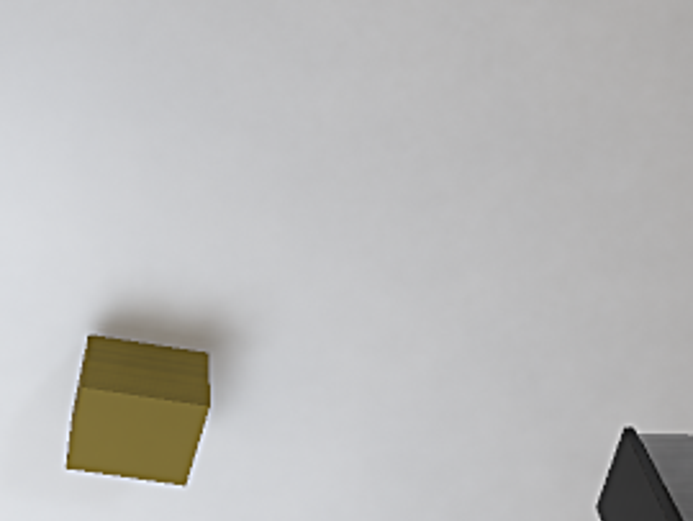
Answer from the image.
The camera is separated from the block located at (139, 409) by 37.7 cm.
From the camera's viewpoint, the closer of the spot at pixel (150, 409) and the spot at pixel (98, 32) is the spot at pixel (98, 32).
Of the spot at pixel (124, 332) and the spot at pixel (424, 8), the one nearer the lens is the spot at pixel (424, 8).
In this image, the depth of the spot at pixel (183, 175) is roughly 35.0 cm.
